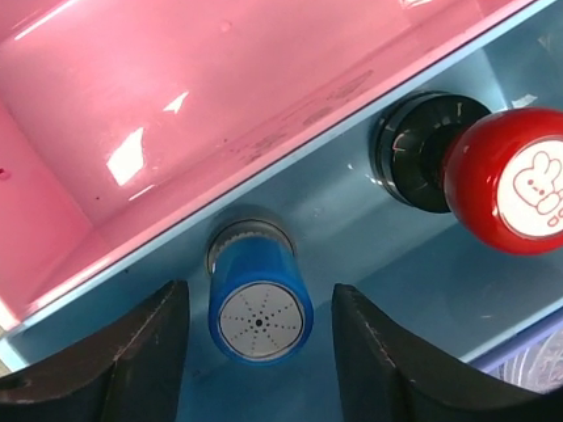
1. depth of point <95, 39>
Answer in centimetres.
17.3 centimetres or so.
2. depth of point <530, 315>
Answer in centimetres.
13.7 centimetres or so.
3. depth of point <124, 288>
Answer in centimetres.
18.3 centimetres or so.
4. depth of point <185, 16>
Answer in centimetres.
17.5 centimetres or so.
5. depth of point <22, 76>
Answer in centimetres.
17.2 centimetres or so.
